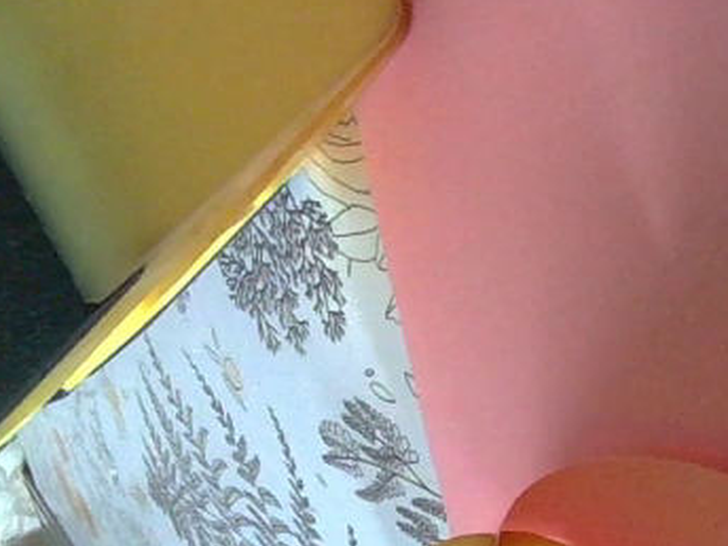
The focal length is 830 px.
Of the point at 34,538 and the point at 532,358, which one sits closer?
the point at 532,358

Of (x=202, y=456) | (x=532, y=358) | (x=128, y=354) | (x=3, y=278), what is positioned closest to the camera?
(x=3, y=278)

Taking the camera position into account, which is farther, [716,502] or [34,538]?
[34,538]

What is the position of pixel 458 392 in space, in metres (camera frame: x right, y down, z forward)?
(0.012, 0.015, 0.104)

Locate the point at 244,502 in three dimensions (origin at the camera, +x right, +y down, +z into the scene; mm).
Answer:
(-27, 54, 201)

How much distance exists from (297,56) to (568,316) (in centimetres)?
3.6

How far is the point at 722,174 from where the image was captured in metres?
0.061

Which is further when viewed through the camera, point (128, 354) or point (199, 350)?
point (128, 354)

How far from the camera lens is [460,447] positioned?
10.8 cm

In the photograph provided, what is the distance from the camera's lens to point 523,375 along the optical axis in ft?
0.298

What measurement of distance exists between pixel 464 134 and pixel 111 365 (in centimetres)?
21.1

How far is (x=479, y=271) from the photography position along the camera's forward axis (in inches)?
3.61

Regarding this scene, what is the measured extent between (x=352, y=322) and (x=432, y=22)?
5.1 centimetres

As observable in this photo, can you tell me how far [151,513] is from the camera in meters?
0.301

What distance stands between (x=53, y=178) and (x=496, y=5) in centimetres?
4.2

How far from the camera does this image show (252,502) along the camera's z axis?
195 millimetres

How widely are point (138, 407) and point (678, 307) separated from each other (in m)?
0.217

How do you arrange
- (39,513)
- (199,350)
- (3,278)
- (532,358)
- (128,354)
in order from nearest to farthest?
(3,278)
(532,358)
(199,350)
(128,354)
(39,513)

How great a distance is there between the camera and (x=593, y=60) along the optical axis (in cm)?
6.8

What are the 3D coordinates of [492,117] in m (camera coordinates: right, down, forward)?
(0.013, -0.016, 0.082)

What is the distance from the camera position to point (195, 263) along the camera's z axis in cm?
8.2

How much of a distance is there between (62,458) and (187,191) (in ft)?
1.390

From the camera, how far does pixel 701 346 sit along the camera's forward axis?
6.8 centimetres
